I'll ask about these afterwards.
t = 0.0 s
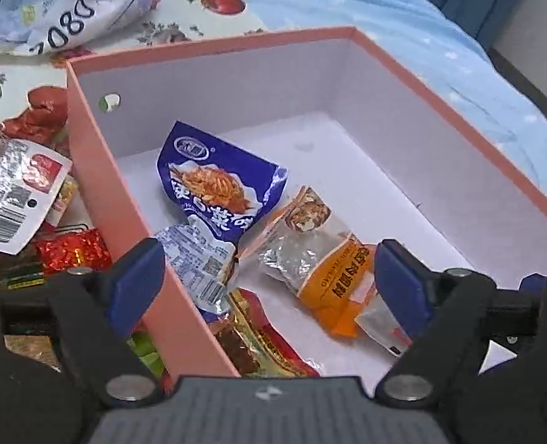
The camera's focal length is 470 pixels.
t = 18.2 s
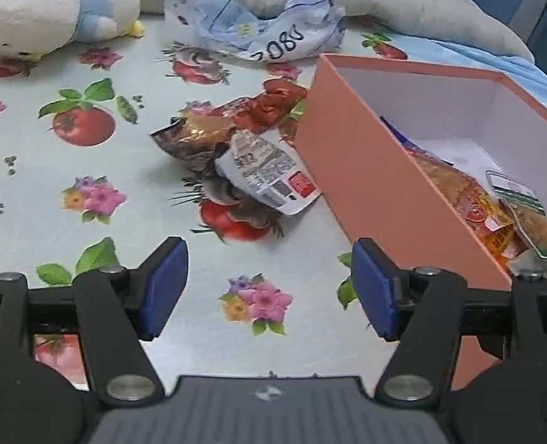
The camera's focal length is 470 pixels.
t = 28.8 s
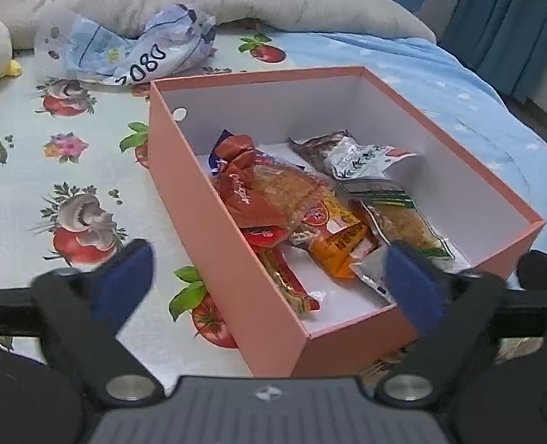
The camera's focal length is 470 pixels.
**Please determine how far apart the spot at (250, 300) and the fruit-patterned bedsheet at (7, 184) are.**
32.6 cm.

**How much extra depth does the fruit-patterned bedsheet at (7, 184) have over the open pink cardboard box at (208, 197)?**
9.2 cm.

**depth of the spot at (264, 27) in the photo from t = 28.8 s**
90.3 cm.

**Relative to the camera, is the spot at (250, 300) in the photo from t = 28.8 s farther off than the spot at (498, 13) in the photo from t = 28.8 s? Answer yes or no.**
No.

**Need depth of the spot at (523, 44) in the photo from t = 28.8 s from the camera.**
201.2 cm.

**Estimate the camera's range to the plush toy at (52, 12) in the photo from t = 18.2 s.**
45.4 cm.

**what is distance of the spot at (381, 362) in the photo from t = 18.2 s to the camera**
35.3 cm.

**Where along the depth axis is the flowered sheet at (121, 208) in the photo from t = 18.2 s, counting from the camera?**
40.2 cm.

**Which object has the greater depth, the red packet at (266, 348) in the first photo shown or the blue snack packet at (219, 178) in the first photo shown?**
The blue snack packet.

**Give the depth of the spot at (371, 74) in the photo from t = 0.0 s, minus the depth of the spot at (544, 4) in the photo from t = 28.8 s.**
-136.7 cm.

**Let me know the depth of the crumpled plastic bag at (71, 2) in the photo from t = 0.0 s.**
44.2 cm.

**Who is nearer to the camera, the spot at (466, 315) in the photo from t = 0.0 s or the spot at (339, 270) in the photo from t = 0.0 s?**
The spot at (466, 315) in the photo from t = 0.0 s.

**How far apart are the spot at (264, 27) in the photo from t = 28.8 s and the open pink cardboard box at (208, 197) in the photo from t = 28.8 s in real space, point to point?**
64.0 cm.

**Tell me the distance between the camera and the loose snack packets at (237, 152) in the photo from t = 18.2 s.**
42.8 cm.

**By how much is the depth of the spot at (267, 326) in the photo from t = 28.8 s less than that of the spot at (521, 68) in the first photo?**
169.3 cm.

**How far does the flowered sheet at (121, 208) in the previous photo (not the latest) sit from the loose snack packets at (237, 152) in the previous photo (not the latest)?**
11.8 cm.

